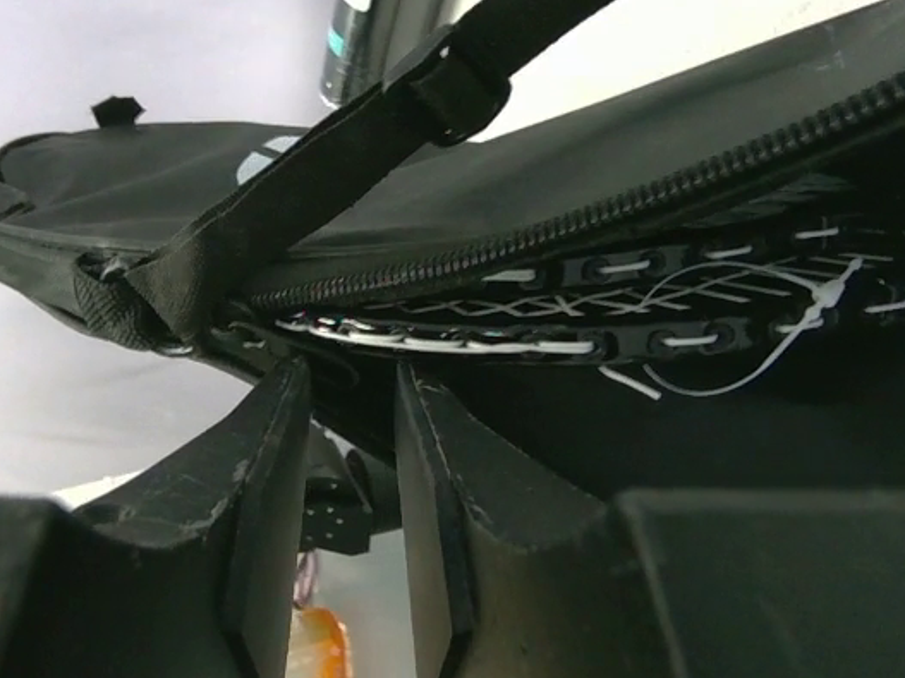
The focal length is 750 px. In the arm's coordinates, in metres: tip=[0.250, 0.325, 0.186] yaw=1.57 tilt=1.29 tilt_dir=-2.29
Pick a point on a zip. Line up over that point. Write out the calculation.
Zip: at (672, 194)
Going straight down, the gripper lands at: (350, 371)
Error right in the picture ≈ 0.046 m
Error up in the picture ≈ 0.037 m
Picture right, in the arm's axes = (cos(yaw), sin(yaw)) = (cos(1.57), sin(1.57)) = (0.001, 1.000)
Picture up, in the arm's axes = (-sin(yaw), cos(yaw)) = (-1.000, 0.001)
Move = error right · picture right + error up · picture up = 0.046 · (0.001, 1.000) + 0.037 · (-1.000, 0.001) = (-0.037, 0.046) m
Target = tip + move = (0.250, 0.325) + (-0.037, 0.046) = (0.213, 0.371) m
Length of the move = √((-0.037)² + 0.046²) = 0.059 m
Lined up before the move (within 0.02 m)? 0.059 ≥ 0.02, so no
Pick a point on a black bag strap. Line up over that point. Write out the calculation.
Black bag strap: at (438, 100)
Going straight down, the gripper lands at: (350, 371)
Error right in the picture ≈ 0.024 m
Error up in the picture ≈ 0.051 m
Picture right, in the arm's axes = (cos(yaw), sin(yaw)) = (cos(1.57), sin(1.57)) = (0.001, 1.000)
Picture up, in the arm's axes = (-sin(yaw), cos(yaw)) = (-1.000, 0.001)
Move = error right · picture right + error up · picture up = 0.024 · (0.001, 1.000) + 0.051 · (-1.000, 0.001) = (-0.051, 0.024) m
Target = tip + move = (0.250, 0.325) + (-0.051, 0.024) = (0.199, 0.349) m
Length of the move = √((-0.051)² + 0.024²) = 0.056 m
Lined up before the move (within 0.02 m)? 0.056 ≥ 0.02, so no
